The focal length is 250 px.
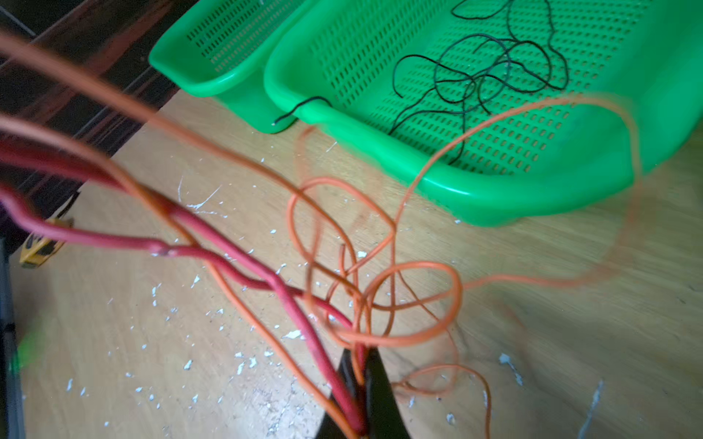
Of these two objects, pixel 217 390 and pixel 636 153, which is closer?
pixel 636 153

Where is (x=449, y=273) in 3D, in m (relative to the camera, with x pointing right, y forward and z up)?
(0.067, 0.183, -0.040)

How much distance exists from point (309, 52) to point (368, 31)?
2.92 inches

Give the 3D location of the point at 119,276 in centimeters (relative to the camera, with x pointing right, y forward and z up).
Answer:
(-29.6, 30.3, -7.0)

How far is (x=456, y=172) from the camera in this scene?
10.8 centimetres

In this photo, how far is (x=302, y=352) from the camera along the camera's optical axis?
0.191m

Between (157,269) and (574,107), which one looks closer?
(574,107)

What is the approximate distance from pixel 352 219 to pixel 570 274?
163 mm

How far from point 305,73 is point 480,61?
18.3cm

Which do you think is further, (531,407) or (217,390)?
(217,390)

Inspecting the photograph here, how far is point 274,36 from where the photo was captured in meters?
0.235

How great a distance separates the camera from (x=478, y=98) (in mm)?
239

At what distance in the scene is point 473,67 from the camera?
26.0cm

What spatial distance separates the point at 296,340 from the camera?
0.646 feet

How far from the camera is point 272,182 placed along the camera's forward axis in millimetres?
291

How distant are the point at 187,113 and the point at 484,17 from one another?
1.612 feet

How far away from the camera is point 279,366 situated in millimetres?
192

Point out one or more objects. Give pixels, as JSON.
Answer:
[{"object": "tangled orange cable", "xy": [426, 264]}]
